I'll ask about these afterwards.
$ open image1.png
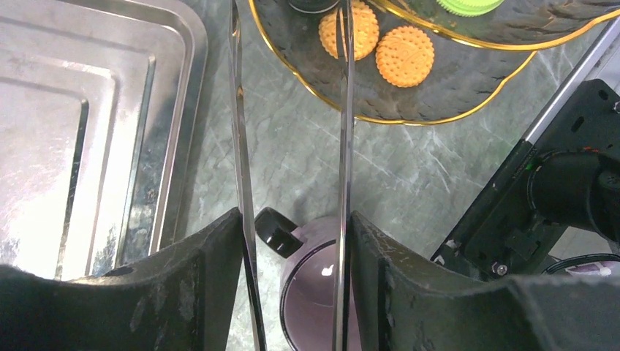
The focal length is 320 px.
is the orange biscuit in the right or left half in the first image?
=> right
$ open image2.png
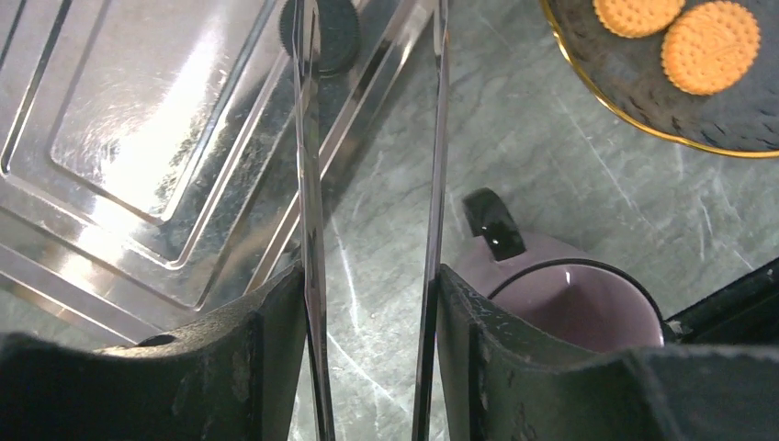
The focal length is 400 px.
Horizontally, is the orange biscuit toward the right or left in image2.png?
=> right
